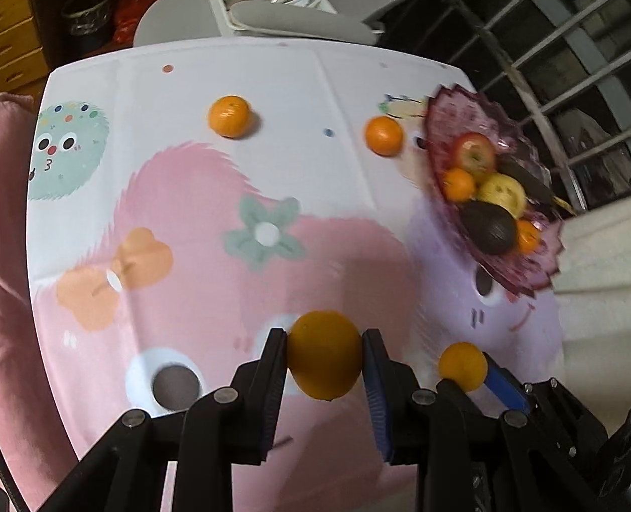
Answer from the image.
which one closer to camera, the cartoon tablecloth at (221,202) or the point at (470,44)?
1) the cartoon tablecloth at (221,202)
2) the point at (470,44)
1
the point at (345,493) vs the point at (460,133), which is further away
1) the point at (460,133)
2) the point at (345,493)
1
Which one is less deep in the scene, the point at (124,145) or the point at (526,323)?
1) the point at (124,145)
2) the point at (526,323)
1
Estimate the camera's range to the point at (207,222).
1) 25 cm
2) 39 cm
1
